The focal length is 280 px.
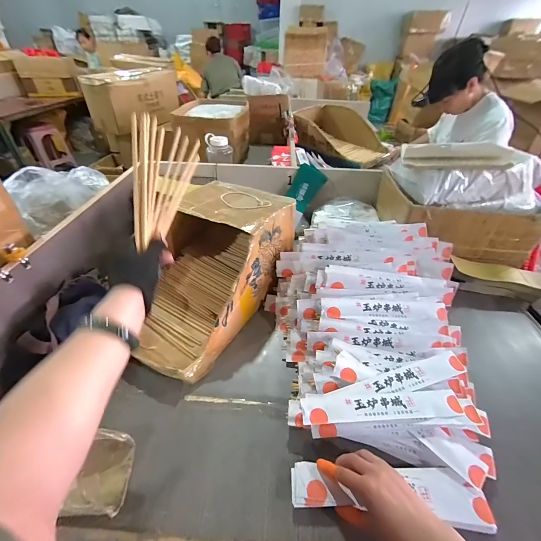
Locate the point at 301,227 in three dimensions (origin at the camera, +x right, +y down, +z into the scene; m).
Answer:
(0.115, -0.159, 1.025)

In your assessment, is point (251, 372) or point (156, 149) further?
point (251, 372)

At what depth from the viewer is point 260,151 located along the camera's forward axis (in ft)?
5.407

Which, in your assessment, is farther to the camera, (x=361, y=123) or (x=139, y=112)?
(x=139, y=112)

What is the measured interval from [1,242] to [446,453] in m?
0.931

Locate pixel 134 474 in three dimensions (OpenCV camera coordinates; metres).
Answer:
(-0.216, 0.325, 0.443)

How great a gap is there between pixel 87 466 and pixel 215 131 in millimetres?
1384

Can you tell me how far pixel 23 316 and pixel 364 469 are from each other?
67.2 centimetres

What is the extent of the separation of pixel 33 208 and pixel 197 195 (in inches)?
24.60

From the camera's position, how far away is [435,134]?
1392 mm

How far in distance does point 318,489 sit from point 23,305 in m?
0.635

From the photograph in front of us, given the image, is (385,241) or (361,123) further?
(361,123)

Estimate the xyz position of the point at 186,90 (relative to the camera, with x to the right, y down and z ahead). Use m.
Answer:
(-0.679, -1.448, 2.240)

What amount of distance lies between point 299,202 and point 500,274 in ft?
2.094

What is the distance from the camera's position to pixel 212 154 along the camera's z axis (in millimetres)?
1079

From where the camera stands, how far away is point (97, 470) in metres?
0.439

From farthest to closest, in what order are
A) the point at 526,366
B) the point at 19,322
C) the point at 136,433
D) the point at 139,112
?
the point at 139,112, the point at 526,366, the point at 19,322, the point at 136,433

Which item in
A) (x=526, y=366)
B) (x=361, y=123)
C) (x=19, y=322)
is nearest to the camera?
(x=19, y=322)

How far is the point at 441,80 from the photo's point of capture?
3.757 ft

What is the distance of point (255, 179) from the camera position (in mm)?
1046

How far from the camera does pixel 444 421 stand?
45.9 centimetres

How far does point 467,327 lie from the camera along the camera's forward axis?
0.708 metres

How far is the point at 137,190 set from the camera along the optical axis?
1.353 feet
